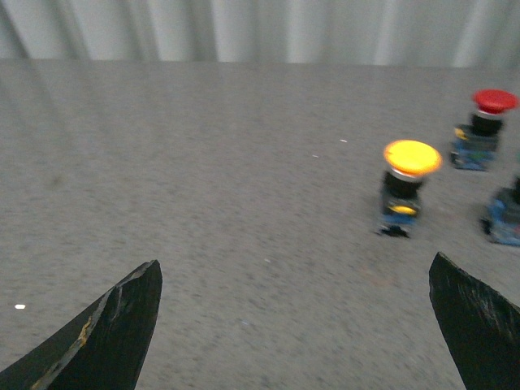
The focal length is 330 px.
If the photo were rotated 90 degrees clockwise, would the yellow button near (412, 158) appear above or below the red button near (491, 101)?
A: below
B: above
B
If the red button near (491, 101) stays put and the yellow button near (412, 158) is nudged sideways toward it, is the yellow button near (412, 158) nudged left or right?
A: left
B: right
B
